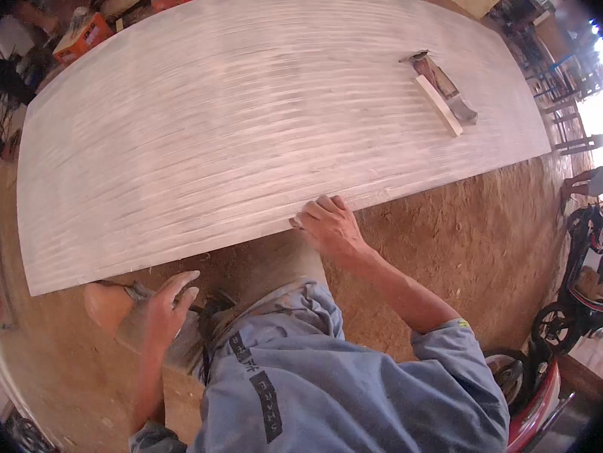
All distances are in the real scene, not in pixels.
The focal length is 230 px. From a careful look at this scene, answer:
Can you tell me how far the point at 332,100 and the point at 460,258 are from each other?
0.895 metres

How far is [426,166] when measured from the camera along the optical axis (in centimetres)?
47.1

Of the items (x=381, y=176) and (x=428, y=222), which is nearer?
(x=381, y=176)

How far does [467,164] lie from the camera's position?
49.3 centimetres

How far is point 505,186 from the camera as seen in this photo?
0.930 metres

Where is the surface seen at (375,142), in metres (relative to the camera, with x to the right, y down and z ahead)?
(0.158, -0.179, 0.454)

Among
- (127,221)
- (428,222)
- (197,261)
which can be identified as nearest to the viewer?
(127,221)

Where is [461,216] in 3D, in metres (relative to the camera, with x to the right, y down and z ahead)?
(0.733, -0.040, 0.871)

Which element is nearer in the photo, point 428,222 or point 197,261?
point 197,261

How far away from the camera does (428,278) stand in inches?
33.37

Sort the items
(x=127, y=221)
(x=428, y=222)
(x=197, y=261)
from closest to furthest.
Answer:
(x=127, y=221) < (x=197, y=261) < (x=428, y=222)

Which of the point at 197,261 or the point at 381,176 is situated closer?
the point at 381,176

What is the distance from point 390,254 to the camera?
0.814 meters

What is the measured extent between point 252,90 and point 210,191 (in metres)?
0.231

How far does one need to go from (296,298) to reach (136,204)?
38.6 cm

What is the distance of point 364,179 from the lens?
17.74 inches

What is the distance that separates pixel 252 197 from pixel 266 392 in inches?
13.04

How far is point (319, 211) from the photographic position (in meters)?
0.376

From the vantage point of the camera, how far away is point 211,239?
1.365 feet

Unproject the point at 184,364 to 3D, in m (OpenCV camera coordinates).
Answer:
(-0.255, 0.308, 0.397)

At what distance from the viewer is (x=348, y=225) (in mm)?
374

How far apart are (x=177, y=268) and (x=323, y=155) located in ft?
1.990

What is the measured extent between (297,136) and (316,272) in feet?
1.005
